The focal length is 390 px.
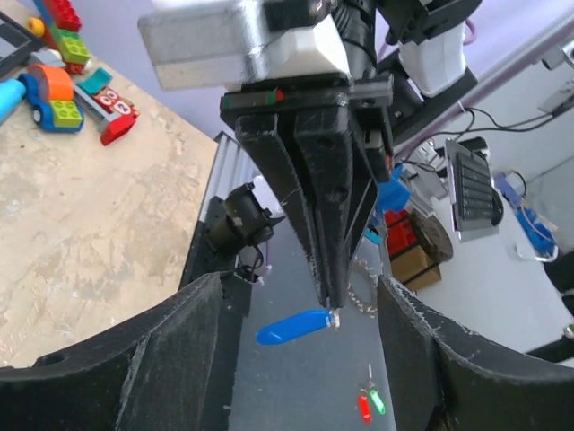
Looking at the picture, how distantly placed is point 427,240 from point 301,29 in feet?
6.723

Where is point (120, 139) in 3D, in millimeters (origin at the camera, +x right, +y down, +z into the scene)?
(-277, -127, 669)

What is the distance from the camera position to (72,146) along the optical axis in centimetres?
59.6

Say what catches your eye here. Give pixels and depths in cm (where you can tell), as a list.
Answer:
- blue tag [294, 326]: 23.1 cm
- faint metal ring [369, 291]

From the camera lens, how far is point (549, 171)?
3019 millimetres

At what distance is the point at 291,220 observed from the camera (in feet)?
0.685

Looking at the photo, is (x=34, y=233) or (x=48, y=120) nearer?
(x=34, y=233)

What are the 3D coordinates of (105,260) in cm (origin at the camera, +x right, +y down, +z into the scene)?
(-24.1, 6.1, 53.2)

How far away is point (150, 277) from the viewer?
22.24 inches

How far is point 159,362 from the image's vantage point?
0.295 feet

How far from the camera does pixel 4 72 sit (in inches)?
22.05

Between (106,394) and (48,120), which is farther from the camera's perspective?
(48,120)

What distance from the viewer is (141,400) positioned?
8.1 cm

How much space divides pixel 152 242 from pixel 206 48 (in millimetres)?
517

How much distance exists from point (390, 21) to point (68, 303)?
0.457m

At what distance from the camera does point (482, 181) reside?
2.801 feet

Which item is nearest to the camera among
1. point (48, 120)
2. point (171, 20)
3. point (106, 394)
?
point (106, 394)

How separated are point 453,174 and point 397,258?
1751 millimetres
